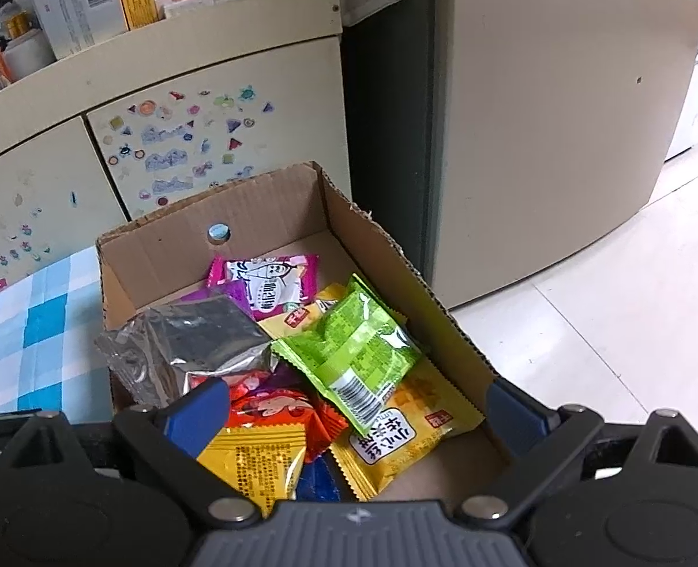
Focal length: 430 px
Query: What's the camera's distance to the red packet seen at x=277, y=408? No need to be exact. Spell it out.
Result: one hundred ninety-two millimetres
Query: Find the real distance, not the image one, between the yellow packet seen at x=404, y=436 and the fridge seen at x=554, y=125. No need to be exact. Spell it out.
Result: four hundred seventeen millimetres
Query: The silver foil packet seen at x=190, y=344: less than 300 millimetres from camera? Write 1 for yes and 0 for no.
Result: 1
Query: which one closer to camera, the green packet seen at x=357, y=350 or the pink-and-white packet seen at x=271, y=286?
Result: the green packet
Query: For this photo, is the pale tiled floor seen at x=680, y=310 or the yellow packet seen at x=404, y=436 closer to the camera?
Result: the yellow packet
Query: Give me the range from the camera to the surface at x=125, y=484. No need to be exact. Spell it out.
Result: fifty-seven millimetres
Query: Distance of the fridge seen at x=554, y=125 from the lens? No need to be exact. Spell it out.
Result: four hundred fifty-two millimetres
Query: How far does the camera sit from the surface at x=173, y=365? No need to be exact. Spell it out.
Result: one hundred eighty-nine millimetres
